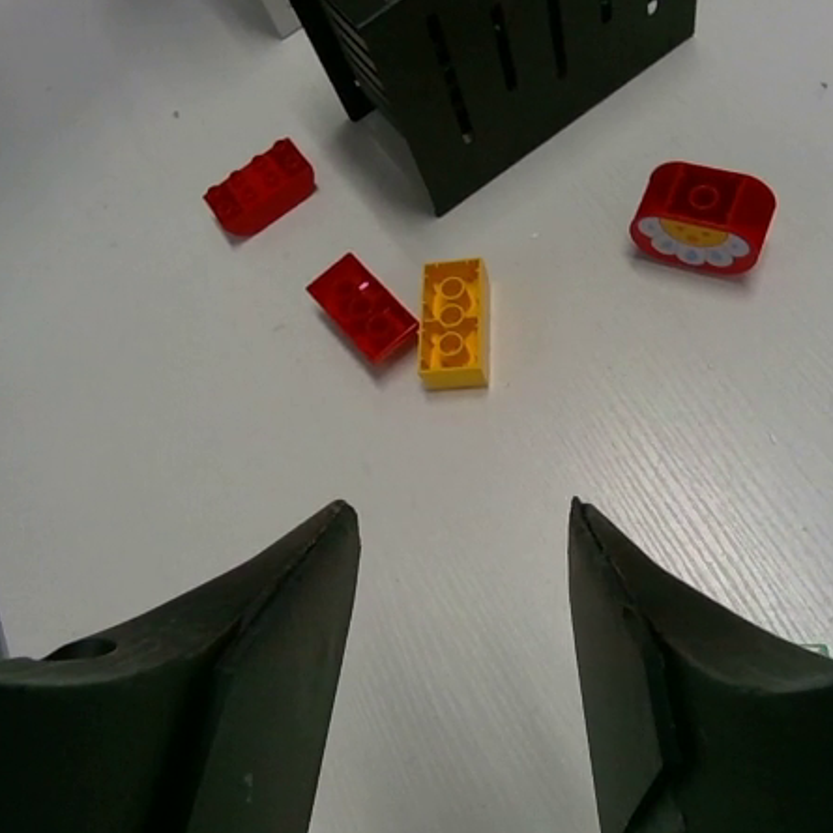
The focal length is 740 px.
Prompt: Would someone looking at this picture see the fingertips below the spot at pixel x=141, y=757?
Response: no

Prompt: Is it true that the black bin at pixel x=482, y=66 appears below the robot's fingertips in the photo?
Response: no

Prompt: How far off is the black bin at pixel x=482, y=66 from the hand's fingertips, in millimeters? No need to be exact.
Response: 284

